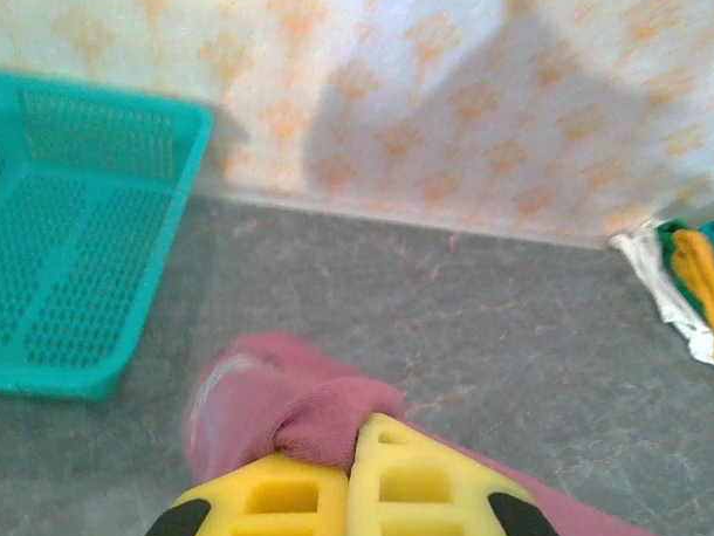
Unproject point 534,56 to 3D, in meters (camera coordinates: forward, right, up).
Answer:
(0.504, 0.193, 0.230)

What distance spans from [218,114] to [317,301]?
0.251 m

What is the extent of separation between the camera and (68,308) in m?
0.432

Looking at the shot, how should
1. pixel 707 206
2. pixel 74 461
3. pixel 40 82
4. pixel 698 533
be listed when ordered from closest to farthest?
pixel 74 461 → pixel 698 533 → pixel 40 82 → pixel 707 206

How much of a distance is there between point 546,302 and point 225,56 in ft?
1.557

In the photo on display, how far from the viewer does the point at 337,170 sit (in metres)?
0.604

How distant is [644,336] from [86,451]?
0.622 meters

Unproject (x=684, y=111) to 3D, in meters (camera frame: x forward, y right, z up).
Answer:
(0.561, 0.393, 0.188)

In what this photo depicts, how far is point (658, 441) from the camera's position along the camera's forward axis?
1.588ft

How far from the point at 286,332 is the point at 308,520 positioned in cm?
42.0

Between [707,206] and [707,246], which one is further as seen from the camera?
[707,206]

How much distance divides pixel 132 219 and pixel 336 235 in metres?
0.240

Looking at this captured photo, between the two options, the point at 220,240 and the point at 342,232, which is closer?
the point at 220,240

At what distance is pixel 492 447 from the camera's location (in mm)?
439

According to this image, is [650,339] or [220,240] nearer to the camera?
[220,240]

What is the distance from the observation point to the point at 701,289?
1.907 ft

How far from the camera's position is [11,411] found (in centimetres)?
36.6

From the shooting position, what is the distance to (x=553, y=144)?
58.8cm

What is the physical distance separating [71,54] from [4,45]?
6.7cm

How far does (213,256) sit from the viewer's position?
1.692 feet

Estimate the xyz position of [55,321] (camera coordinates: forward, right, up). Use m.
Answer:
(0.421, -0.284, -0.050)

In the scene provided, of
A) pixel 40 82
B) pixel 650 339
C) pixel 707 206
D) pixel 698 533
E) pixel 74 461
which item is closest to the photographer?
pixel 74 461

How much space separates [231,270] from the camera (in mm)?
509
